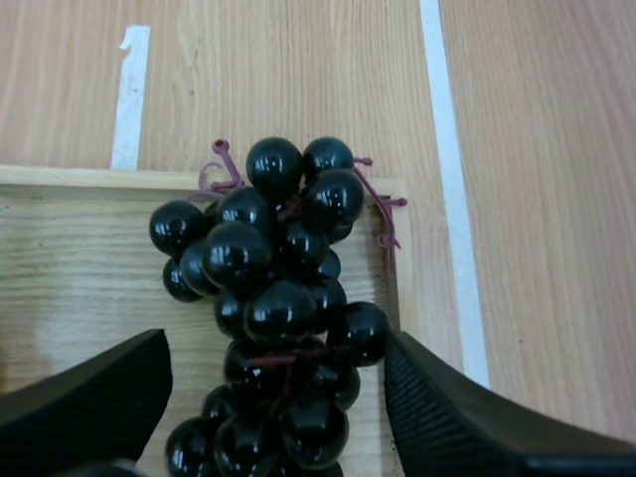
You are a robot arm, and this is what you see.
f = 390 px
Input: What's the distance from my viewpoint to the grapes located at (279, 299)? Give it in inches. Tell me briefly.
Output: The depth of the grapes located at (279, 299) is 4.2 in.
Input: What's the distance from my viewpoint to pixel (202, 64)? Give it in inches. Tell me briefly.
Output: The depth of pixel (202, 64) is 7.9 in.
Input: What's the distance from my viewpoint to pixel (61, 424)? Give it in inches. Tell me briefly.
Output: The depth of pixel (61, 424) is 2.7 in.
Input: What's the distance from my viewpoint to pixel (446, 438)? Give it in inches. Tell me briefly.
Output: The depth of pixel (446, 438) is 2.8 in.
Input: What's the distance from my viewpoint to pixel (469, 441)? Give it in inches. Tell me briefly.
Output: The depth of pixel (469, 441) is 2.4 in.
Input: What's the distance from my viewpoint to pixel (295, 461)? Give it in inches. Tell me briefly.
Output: The depth of pixel (295, 461) is 4.2 in.
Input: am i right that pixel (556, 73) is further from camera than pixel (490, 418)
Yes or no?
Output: yes
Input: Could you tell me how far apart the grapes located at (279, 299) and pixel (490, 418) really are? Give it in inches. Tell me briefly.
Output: The vector from the grapes located at (279, 299) to pixel (490, 418) has a length of 2.3 in.
